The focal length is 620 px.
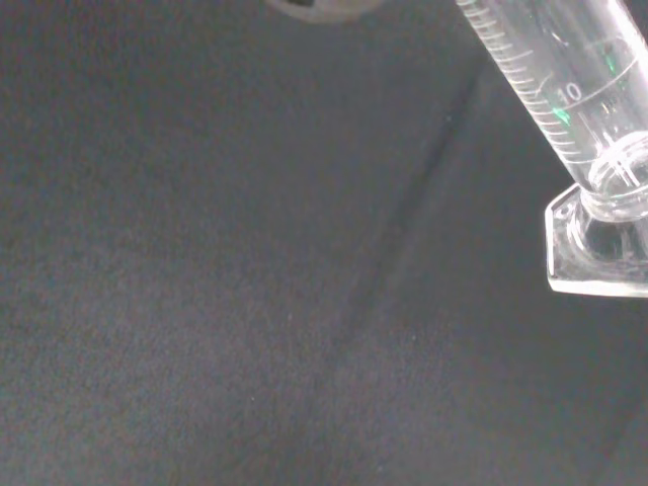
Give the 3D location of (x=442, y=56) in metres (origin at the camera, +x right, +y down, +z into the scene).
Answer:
(0.056, -0.091, 0.300)

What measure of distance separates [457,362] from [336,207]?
117mm

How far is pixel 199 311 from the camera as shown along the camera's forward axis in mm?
281

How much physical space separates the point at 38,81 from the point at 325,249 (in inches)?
5.52

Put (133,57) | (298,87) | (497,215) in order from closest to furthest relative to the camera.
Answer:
(133,57) < (298,87) < (497,215)

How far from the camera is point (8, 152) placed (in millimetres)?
239

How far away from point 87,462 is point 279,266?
12.1 centimetres

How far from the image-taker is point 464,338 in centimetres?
34.1

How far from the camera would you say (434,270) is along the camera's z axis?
32.4 cm

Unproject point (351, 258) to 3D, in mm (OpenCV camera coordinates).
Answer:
(12, 7, 304)

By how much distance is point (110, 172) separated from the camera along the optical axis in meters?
0.254

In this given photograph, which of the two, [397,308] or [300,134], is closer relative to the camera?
[300,134]

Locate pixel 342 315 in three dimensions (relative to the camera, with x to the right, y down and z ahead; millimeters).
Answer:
(8, 36, 309)

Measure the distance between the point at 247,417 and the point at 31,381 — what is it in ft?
0.320

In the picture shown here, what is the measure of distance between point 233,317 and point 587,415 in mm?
242

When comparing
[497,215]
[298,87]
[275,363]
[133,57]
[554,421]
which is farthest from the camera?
[554,421]

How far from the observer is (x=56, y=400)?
0.869 ft

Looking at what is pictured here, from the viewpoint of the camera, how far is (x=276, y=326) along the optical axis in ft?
0.973

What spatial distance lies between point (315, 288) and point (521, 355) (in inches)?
5.47

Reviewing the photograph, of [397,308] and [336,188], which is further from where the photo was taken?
[397,308]

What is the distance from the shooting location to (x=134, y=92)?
0.251 metres

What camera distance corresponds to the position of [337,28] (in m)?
0.278

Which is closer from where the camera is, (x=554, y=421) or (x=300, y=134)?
(x=300, y=134)
